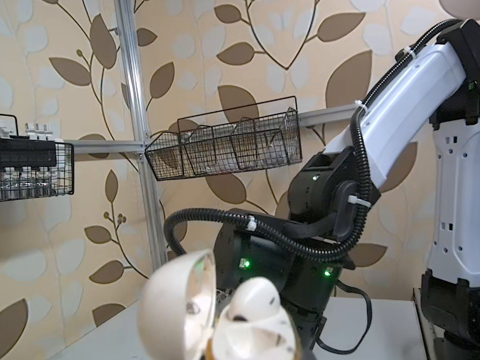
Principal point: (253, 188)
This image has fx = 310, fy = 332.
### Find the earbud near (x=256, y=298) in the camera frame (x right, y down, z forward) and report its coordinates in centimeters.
0.1, 2.5, 7.8

